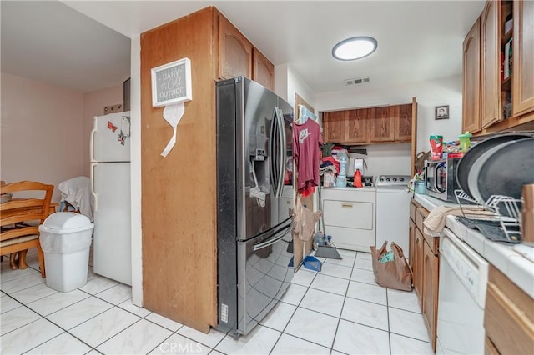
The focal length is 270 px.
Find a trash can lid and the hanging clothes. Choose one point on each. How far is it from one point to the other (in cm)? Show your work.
Trash can lid: at (66, 222), depth ≈ 218.2 cm
Hanging clothes: at (307, 155), depth ≈ 247.5 cm
Offset in the image plane ≈ 205.1 cm
Depth offset = 247.5 - 218.2 = 29.3 cm
Straight-line distance = √(offset in the image plane² + depth offset²) = √(205.1² + 29.3²) = 207.2 cm
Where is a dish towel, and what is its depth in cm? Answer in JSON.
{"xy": [442, 214], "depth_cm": 138.4}
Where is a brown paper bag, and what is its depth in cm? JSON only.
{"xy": [391, 268], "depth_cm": 223.3}
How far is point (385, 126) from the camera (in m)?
3.145
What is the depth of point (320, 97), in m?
3.341
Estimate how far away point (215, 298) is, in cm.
173.7
